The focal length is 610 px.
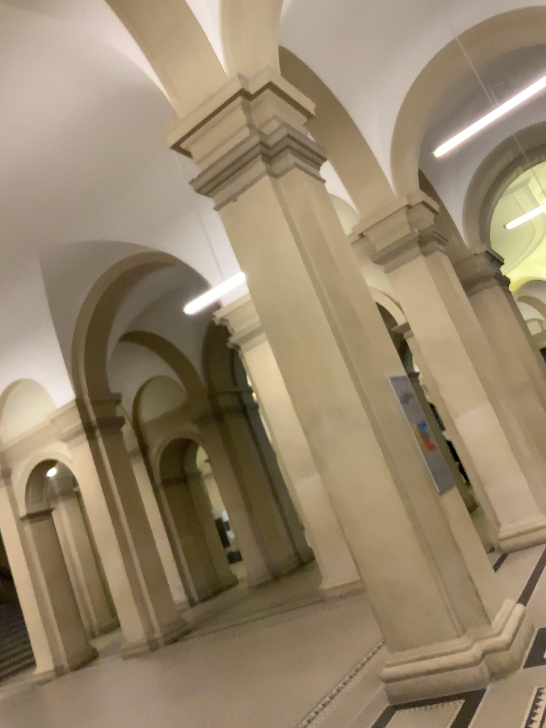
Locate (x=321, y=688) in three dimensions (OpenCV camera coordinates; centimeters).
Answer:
(40, 263, 485)

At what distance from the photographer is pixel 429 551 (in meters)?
4.22

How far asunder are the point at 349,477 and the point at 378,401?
0.59 m

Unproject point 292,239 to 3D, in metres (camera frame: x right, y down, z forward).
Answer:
(0.17, -0.92, 4.77)

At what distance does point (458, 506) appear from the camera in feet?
15.0

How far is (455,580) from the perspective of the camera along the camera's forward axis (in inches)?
165

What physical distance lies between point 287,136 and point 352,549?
3265mm

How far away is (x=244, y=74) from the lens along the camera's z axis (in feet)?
16.0

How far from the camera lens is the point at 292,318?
15.5 ft

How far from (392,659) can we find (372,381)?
1941mm

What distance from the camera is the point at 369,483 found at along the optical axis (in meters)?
4.36

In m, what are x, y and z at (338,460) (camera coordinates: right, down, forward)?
(0.49, 0.77, 4.49)

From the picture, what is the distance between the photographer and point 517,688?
12.0ft

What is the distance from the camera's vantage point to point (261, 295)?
487 centimetres

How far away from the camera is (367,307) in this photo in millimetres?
4855
